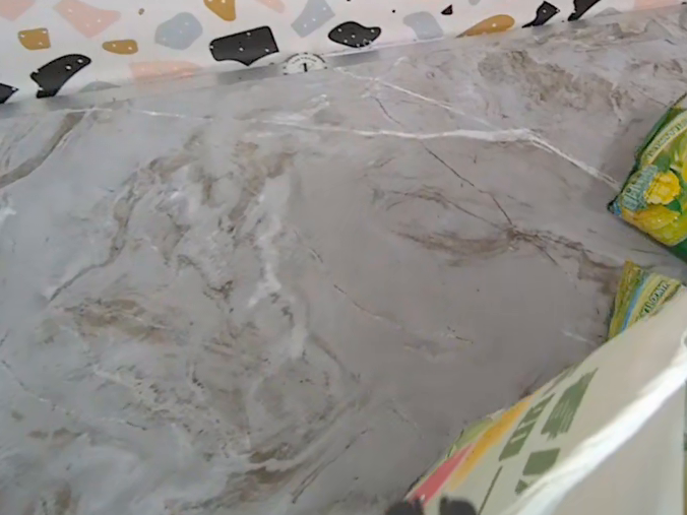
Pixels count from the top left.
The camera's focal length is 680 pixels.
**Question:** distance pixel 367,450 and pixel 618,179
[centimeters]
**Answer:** 28.2 centimeters.

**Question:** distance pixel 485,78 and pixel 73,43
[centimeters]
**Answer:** 34.5 centimeters.

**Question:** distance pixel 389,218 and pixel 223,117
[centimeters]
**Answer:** 16.5 centimeters.

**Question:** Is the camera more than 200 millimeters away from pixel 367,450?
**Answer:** Yes.

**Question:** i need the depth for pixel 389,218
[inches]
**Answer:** 20.0 inches.

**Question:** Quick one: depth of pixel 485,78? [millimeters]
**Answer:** 589 millimeters.

